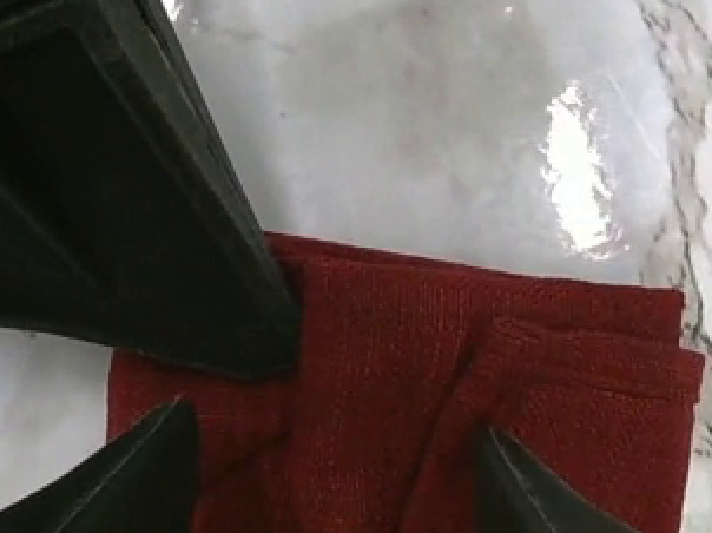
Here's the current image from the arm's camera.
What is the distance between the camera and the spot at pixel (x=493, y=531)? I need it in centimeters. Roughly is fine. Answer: Close to 13 cm.
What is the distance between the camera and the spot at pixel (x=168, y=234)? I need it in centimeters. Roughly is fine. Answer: Close to 14 cm.
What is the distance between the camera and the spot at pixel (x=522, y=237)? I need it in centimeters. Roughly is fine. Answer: Close to 18 cm.
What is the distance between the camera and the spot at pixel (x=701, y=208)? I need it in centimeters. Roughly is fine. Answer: Close to 18 cm.
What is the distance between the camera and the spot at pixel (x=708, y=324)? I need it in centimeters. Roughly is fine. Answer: Close to 18 cm.
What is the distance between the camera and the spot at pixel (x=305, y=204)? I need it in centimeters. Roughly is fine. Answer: Close to 19 cm.
